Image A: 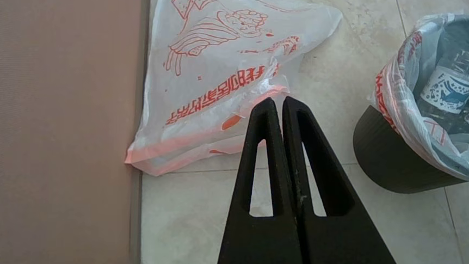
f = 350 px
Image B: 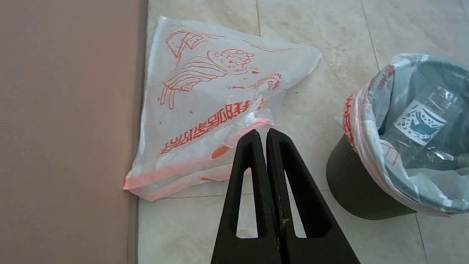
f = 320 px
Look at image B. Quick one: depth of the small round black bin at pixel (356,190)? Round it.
61 centimetres.
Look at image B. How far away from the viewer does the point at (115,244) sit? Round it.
49 centimetres.
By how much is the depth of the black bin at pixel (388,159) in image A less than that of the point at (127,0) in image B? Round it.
12 centimetres.
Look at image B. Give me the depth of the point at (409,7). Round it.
100 centimetres.
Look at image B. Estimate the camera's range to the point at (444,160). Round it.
57 centimetres.
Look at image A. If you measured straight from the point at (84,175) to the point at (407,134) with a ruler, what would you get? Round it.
40 centimetres.
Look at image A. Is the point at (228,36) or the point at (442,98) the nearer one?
The point at (442,98).
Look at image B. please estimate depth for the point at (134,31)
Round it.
72 centimetres.
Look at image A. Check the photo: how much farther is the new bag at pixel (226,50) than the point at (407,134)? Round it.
13 centimetres.
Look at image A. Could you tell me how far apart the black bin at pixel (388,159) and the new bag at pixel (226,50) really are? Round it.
32 centimetres.
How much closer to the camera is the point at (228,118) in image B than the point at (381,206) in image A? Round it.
24 centimetres.
